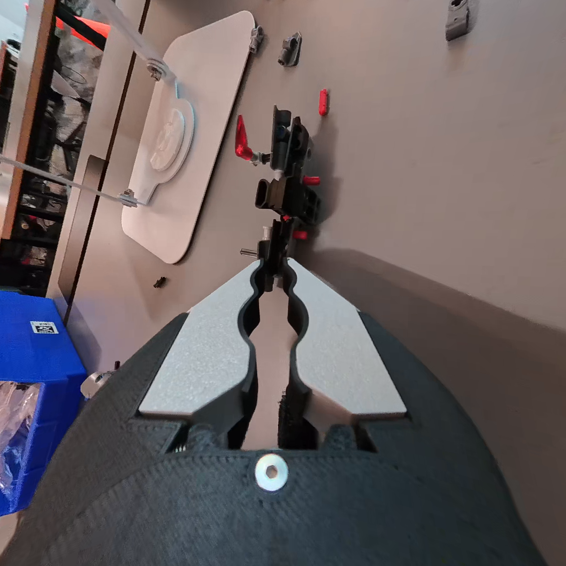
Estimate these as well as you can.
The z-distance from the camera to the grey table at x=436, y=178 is 12.8 centimetres.
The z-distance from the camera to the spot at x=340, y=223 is 15.4 centimetres.
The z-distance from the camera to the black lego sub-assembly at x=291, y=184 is 13.9 centimetres.
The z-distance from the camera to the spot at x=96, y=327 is 36.0 centimetres.
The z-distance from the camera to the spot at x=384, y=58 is 15.0 centimetres.
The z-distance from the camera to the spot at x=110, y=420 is 5.9 centimetres.
